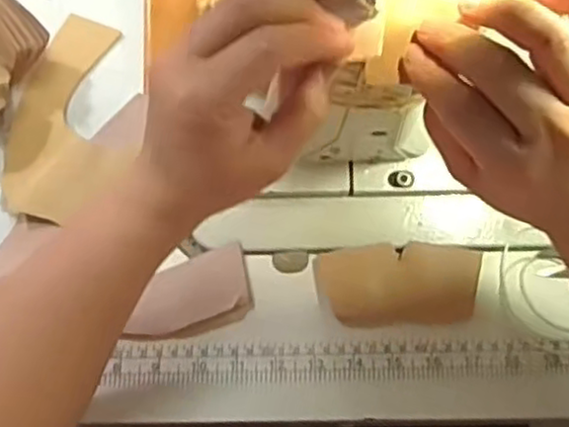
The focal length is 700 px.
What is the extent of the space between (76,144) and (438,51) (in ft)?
0.939

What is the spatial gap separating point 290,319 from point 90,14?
28.8 cm

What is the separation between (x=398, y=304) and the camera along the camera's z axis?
0.466 meters

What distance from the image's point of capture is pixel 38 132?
20.21 inches

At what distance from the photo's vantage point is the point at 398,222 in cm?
48.4

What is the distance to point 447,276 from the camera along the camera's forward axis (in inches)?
18.62

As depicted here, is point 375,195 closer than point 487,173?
No

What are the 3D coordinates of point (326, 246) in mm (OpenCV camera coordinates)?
(29, 23, 482)

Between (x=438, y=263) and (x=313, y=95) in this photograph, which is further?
(x=438, y=263)

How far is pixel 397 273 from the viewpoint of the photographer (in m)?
0.473

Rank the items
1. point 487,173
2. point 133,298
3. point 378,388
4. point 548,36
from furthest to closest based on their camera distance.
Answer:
1. point 378,388
2. point 133,298
3. point 487,173
4. point 548,36

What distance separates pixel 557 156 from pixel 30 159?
0.357 metres

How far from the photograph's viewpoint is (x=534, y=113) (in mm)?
294

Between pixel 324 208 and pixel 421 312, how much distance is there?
0.316 feet

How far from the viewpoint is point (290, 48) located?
0.974ft

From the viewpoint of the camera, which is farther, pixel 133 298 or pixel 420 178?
pixel 420 178

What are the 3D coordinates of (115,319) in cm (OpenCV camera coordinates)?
(-9.1, 5.7, 37.5)

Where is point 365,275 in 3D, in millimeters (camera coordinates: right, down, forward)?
(54, 42, 472)

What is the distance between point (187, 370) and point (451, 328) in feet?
0.579

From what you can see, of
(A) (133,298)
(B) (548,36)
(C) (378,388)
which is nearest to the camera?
(B) (548,36)

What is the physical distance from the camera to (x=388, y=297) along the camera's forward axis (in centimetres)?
46.8

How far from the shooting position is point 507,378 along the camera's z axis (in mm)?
453

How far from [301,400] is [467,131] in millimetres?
218
